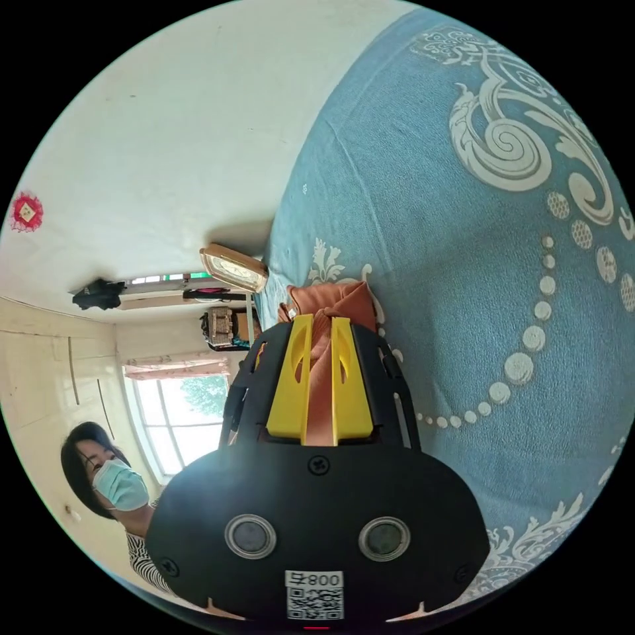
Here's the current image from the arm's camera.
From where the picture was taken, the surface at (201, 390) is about 9.4 feet away.
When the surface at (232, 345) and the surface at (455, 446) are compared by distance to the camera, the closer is the surface at (455, 446).
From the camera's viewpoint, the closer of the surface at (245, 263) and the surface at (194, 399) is the surface at (245, 263).
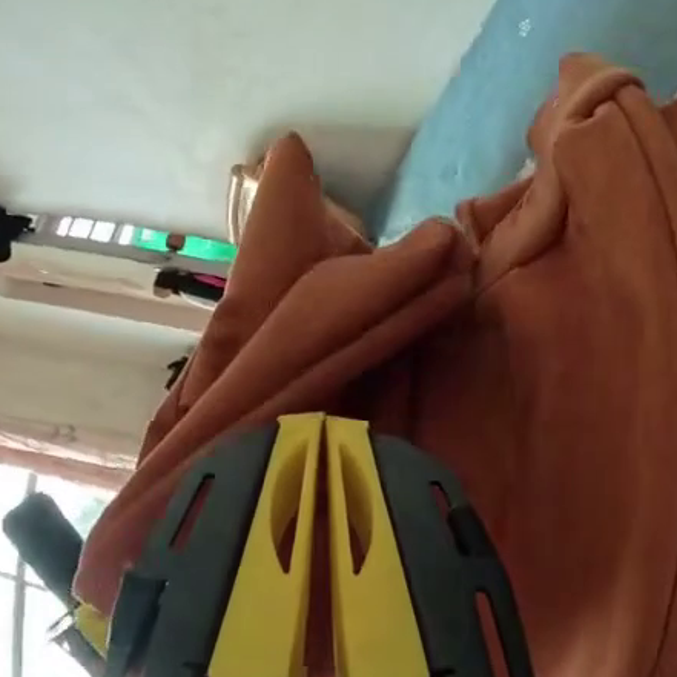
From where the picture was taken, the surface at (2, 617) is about 8.0 feet away.
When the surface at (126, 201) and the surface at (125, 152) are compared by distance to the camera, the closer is the surface at (125, 152).
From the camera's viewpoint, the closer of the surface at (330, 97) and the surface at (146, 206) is the surface at (330, 97).
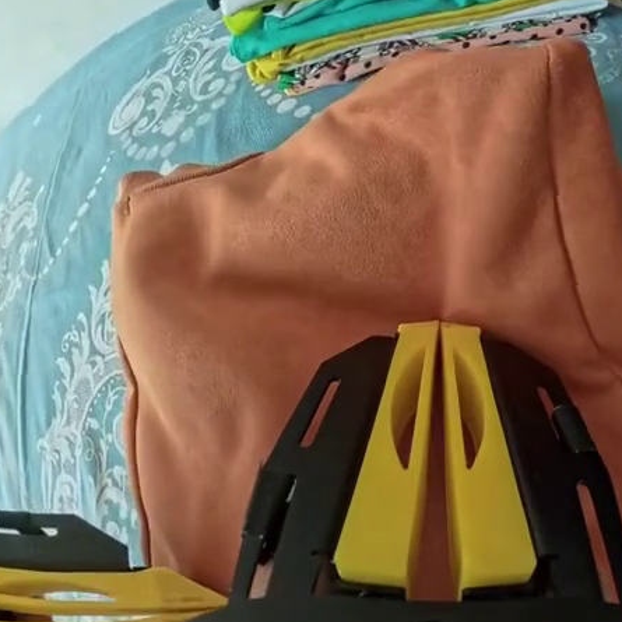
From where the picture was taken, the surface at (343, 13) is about 0.9 feet away.
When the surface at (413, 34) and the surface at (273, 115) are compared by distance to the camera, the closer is the surface at (413, 34).
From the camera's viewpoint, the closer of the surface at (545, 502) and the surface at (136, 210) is the surface at (545, 502).
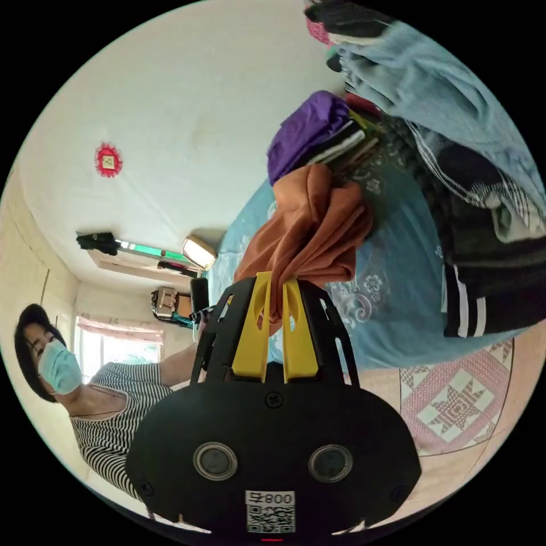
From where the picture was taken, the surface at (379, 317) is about 0.9 feet away.
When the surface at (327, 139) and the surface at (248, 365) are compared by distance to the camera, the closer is the surface at (248, 365).
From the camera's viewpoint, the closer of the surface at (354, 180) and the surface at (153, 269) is the surface at (354, 180).
